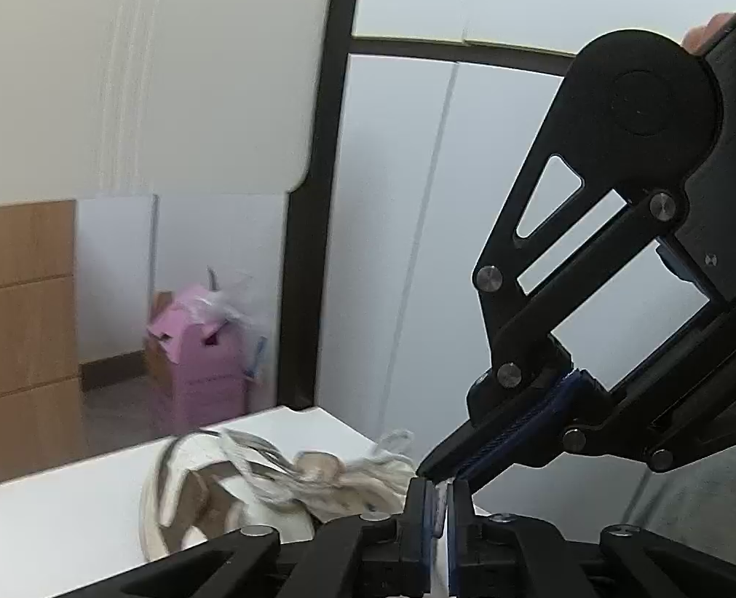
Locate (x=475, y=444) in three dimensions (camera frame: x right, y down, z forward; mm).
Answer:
(33, 45, 162)

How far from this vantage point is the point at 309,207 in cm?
43.6

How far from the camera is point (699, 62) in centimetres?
11.6

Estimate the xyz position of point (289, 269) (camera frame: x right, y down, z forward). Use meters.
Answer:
(-0.066, -0.025, 0.458)

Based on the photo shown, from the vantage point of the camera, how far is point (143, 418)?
1.098 metres

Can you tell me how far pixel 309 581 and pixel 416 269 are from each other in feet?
1.999

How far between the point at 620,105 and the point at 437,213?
51.9 cm

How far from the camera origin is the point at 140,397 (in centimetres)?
116.1

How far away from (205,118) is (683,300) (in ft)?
1.433

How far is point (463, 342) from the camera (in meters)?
0.638

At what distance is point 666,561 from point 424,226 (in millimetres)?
598

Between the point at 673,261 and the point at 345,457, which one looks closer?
the point at 673,261

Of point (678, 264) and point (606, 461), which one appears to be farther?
point (606, 461)

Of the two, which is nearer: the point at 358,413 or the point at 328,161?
the point at 328,161

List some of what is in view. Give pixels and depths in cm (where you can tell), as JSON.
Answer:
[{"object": "white shoelace", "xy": [440, 508]}, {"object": "white table", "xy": [45, 531], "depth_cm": 27.3}, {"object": "pink box", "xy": [205, 349], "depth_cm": 85.9}, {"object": "cream sneaker", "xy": [227, 502], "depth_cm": 24.1}]

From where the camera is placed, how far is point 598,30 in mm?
477

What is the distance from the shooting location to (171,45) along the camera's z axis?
32.4 cm

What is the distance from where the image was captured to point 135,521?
0.300 m
